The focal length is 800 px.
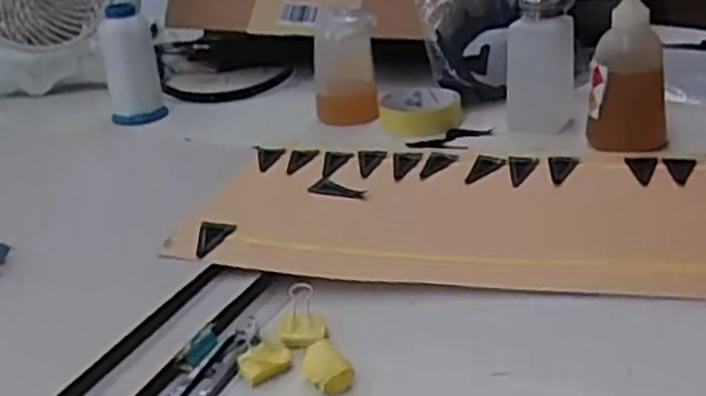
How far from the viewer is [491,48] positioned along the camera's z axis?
834mm

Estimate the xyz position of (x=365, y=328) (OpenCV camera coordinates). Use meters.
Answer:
(0.007, 0.076, 0.467)

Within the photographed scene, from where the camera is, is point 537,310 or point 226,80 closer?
point 537,310

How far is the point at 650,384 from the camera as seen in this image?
39.9cm

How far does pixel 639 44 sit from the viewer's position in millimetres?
673

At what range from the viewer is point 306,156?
2.197ft

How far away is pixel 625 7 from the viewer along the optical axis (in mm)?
645

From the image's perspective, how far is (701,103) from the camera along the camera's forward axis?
0.76m

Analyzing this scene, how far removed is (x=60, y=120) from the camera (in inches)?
34.62

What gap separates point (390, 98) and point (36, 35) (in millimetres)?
442

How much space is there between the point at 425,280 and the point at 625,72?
0.964 ft

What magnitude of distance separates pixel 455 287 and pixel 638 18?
31.3 cm

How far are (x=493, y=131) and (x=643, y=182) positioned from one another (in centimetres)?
18.7

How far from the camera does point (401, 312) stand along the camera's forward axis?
482 millimetres

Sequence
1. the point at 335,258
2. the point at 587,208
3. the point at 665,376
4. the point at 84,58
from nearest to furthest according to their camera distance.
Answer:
the point at 665,376
the point at 335,258
the point at 587,208
the point at 84,58

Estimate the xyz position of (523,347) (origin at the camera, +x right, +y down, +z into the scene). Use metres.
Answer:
(0.092, 0.081, 0.434)

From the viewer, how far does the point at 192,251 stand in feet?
1.73

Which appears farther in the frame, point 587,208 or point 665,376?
point 587,208

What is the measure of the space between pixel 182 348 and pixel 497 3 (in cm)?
54.4

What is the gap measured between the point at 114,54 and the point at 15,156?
15.1 centimetres

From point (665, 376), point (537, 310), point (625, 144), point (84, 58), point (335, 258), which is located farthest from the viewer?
point (84, 58)

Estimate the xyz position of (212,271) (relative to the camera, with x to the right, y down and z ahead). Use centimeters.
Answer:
(-9.0, 4.7, 51.4)
